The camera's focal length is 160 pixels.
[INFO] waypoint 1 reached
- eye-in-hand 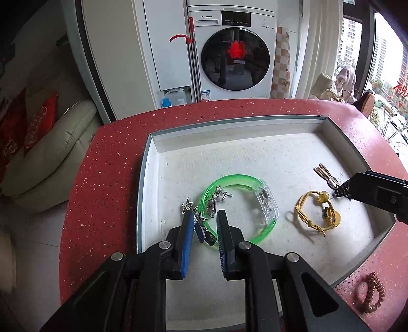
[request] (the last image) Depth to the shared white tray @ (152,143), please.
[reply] 0.193 m.
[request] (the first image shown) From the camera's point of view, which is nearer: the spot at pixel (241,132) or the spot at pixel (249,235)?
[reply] The spot at pixel (249,235).
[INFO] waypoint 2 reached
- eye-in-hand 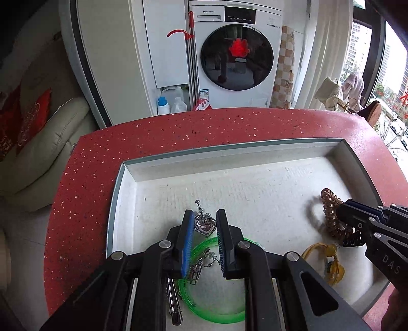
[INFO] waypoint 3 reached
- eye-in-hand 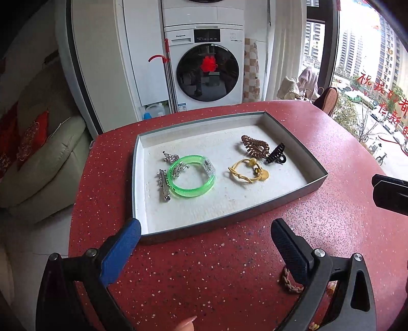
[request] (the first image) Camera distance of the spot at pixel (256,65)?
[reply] 0.890 m.
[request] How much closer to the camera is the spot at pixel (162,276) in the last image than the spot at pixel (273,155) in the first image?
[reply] 0.040 m.
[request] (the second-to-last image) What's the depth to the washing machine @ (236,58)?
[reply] 0.796 m.
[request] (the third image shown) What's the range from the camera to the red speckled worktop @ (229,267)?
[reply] 0.161 m.
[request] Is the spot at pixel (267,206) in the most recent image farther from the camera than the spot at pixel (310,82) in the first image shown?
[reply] Nope.
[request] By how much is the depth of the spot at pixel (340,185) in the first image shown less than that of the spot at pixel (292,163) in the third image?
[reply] 0.105 m.
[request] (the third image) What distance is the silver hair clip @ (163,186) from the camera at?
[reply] 0.230 m.
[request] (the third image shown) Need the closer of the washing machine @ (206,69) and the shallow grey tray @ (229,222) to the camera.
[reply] The shallow grey tray.
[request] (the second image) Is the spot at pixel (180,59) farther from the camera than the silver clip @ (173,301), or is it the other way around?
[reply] The spot at pixel (180,59).
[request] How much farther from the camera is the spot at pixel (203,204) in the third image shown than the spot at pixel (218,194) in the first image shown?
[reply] 0.064 m.
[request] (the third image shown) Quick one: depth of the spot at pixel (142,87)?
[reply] 1.000 m.
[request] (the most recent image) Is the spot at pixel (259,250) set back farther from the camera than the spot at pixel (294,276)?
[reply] Yep.
